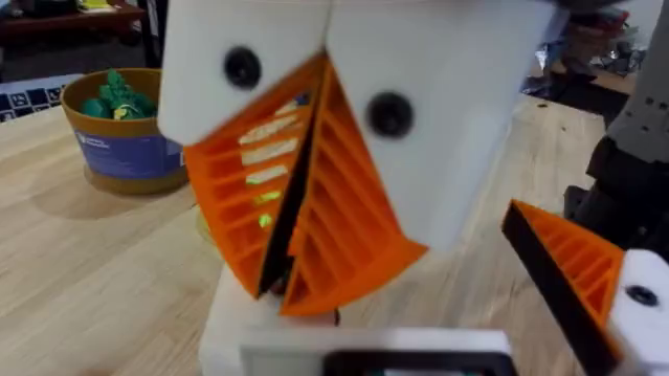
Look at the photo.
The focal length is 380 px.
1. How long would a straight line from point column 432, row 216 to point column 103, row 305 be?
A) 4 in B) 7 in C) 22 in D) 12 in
D
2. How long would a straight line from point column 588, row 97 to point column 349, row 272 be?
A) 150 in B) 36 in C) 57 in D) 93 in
C
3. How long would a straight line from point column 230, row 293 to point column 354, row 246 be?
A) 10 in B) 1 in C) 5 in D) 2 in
D
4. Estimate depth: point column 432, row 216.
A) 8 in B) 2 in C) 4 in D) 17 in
C
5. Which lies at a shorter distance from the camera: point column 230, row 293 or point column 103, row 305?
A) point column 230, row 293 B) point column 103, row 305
A
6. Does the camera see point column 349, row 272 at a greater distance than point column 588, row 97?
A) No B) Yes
A
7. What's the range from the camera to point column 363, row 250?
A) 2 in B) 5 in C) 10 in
B
